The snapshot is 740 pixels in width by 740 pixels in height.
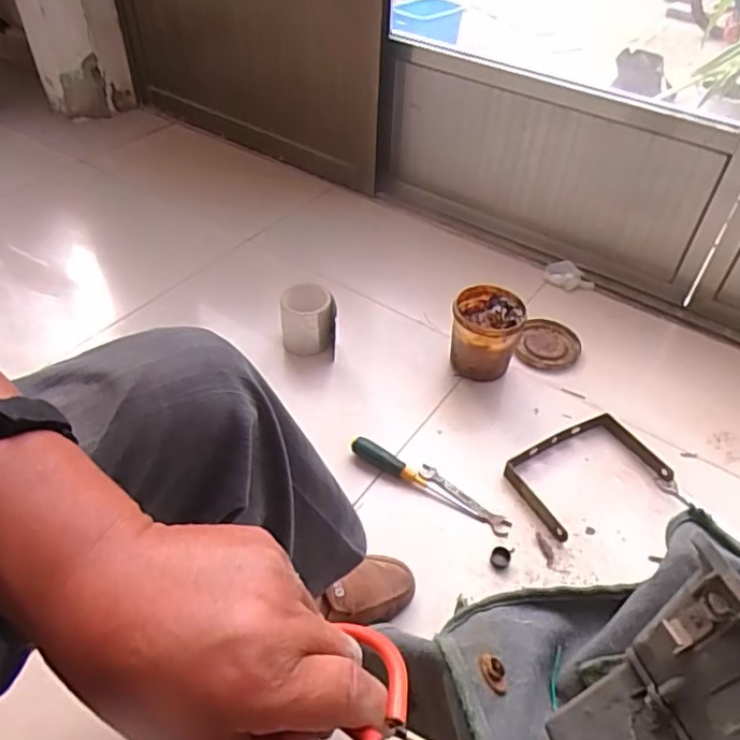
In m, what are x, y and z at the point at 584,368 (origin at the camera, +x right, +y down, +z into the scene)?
(0.387, -0.003, 1.133)

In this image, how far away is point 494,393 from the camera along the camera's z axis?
1.093 m

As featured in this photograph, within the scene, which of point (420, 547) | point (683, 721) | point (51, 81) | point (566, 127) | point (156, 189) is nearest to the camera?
point (683, 721)

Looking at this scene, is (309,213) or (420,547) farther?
(309,213)

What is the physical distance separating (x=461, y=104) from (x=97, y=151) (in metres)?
1.116

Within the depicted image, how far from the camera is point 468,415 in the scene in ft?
3.500

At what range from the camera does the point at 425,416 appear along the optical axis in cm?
105.7

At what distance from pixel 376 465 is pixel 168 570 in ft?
2.408

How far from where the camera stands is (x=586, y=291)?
128.1 centimetres

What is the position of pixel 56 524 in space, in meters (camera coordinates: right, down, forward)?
(-0.126, 0.062, 0.253)

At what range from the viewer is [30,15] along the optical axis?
6.472 ft

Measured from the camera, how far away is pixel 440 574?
34.42 inches

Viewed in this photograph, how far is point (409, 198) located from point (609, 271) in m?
0.544

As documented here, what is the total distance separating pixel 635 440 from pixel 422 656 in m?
0.633

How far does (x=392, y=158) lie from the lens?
1566 millimetres

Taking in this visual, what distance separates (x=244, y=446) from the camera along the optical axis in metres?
0.475

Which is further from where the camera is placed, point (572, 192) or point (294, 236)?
point (294, 236)

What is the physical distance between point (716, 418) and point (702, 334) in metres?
0.217

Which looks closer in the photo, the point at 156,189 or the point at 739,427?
the point at 739,427

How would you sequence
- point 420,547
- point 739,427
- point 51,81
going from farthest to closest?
1. point 51,81
2. point 739,427
3. point 420,547

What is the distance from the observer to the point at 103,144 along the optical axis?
1.843 m

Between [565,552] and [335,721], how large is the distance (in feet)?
2.359

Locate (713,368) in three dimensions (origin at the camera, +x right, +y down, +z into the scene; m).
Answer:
(0.624, -0.003, 1.147)
